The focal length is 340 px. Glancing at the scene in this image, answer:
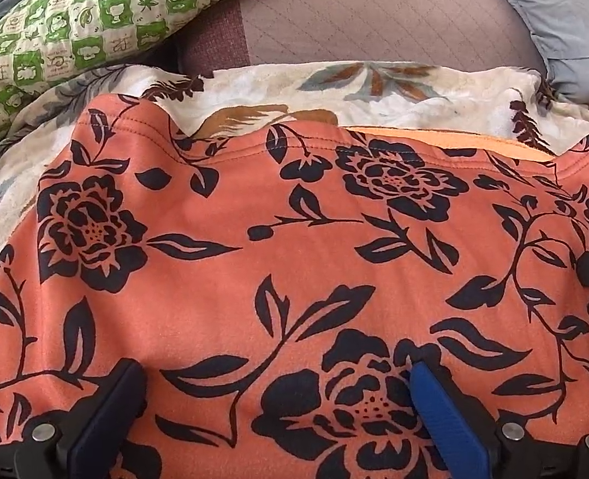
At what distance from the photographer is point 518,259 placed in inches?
5.32

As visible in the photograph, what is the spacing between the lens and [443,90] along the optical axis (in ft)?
1.09

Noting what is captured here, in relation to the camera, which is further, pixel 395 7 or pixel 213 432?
pixel 395 7

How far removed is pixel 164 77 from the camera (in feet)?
1.08

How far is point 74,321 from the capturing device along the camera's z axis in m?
0.11

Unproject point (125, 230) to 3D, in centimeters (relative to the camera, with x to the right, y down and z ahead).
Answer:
(-8.7, -0.6, 15.9)

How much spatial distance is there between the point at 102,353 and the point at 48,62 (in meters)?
0.36

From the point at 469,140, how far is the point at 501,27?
34.6 cm

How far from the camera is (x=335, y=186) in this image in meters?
0.17

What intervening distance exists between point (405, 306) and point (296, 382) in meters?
0.05

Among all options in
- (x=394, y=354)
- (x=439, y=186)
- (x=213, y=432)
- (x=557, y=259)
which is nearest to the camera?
(x=213, y=432)

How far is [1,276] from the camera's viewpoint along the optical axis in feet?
0.38

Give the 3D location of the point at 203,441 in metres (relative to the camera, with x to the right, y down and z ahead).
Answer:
(-0.027, 0.060, 0.084)

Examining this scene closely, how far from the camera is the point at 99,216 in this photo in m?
0.16

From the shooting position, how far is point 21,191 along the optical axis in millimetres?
224

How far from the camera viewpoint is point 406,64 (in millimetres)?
331

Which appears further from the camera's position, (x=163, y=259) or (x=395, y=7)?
(x=395, y=7)

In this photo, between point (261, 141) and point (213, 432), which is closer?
point (213, 432)

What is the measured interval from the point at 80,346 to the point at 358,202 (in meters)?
0.14

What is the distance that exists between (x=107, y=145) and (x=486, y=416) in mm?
219

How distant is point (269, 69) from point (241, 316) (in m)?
0.32

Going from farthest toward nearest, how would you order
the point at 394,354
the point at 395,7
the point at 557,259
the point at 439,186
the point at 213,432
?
the point at 395,7 > the point at 439,186 > the point at 557,259 > the point at 394,354 > the point at 213,432

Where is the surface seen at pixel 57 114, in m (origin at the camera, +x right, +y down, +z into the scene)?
(-0.280, -0.158, 0.309)
